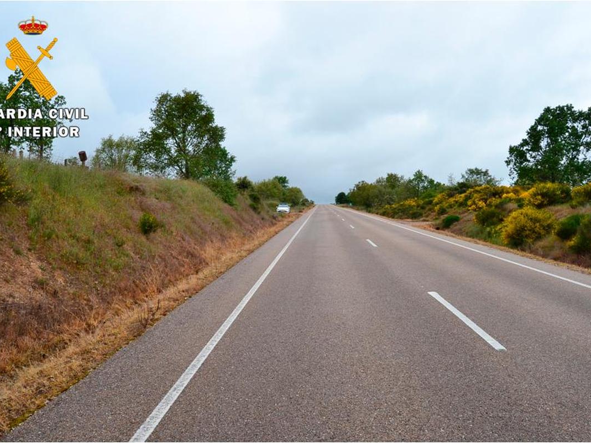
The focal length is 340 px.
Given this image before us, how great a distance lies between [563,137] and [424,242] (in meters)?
32.0

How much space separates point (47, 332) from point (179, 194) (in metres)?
15.2

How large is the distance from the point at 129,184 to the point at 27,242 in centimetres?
830

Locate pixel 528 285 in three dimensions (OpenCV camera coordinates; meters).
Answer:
(5.06, 1.39, 7.58)

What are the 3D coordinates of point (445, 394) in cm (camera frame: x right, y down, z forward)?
(140, 161, 322)

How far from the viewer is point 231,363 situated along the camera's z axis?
12.7 feet

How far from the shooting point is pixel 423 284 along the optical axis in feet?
25.3

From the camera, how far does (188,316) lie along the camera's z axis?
570 cm

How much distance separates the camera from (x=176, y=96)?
86.5 ft

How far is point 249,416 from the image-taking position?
2902 mm

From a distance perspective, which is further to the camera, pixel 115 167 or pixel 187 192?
pixel 187 192

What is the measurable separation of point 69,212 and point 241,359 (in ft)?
27.0

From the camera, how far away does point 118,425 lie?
9.14 feet

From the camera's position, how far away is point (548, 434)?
2.70m

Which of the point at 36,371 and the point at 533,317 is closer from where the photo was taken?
the point at 36,371

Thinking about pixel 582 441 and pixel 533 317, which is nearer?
pixel 582 441

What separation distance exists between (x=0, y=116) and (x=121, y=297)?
41.5ft

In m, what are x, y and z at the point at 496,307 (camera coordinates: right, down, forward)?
(3.43, 1.47, 5.93)

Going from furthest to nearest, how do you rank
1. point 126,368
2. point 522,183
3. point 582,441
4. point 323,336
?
point 522,183 > point 323,336 > point 126,368 > point 582,441

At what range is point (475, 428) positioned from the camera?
2737 millimetres

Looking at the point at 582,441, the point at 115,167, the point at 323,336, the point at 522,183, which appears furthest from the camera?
the point at 522,183

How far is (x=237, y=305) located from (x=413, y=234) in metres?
16.0

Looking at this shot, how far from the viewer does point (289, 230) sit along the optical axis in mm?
26014
